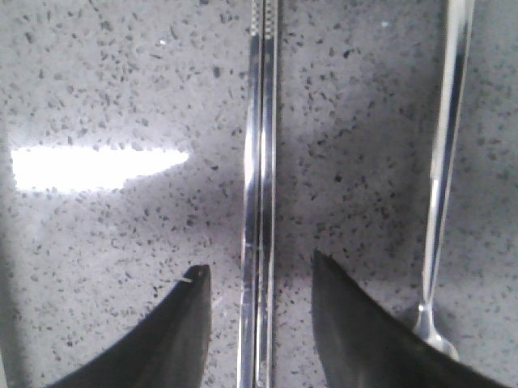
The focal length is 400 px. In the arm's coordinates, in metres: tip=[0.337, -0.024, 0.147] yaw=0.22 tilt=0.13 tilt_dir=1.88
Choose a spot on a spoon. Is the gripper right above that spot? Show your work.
Spoon: at (459, 18)
Spot straight below the gripper: (266, 250)
Offset right in the image ≈ 0.063 m
Offset up in the image ≈ 0.078 m
Image right, in the arm's axes = (cos(yaw), sin(yaw)) = (cos(0.22), sin(0.22)) = (0.976, 0.218)
Image up, in the arm's axes = (-sin(yaw), cos(yaw)) = (-0.218, 0.976)
Move = offset right · image right + offset up · image up = 0.063 · (0.976, 0.218) + 0.078 · (-0.218, 0.976) = (0.044, 0.090) m
New position = tip + move = (0.337, -0.024) + (0.044, 0.090) = (0.381, 0.066) m
Distance to move = √(0.044² + 0.090²) = 0.100 m
Lined up (within 0.02 m)? 0.100 ≥ 0.02, so no
